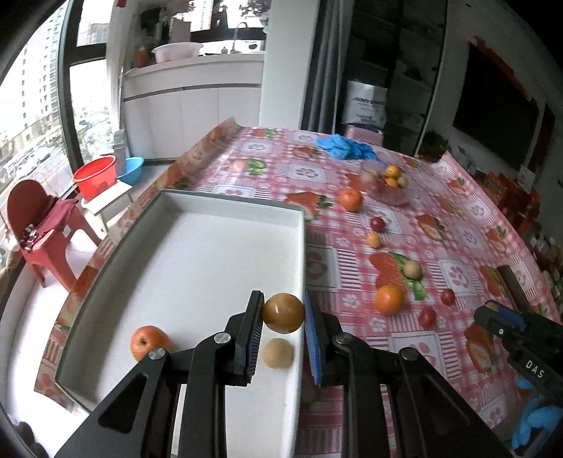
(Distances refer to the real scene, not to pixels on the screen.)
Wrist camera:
The distance of point (339, 282) from point (361, 237) is about 10 cm.
In this image, the depth of point (184, 87) is roughly 113 cm.
The segment joining point (200, 102) and point (332, 366) has a length of 166 cm.
